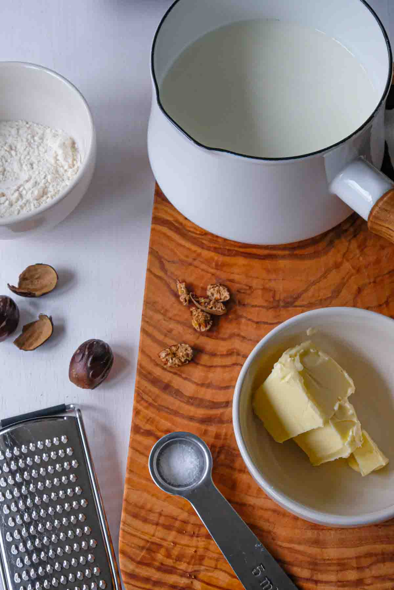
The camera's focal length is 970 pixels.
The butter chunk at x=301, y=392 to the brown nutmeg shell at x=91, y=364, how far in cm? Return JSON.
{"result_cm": 10.8}

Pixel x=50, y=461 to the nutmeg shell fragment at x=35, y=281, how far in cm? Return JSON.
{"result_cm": 9.0}

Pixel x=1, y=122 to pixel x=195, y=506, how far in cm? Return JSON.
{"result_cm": 22.0}

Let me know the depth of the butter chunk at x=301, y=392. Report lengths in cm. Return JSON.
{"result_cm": 39.9}

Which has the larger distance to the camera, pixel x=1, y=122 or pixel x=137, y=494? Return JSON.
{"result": "pixel x=1, y=122"}

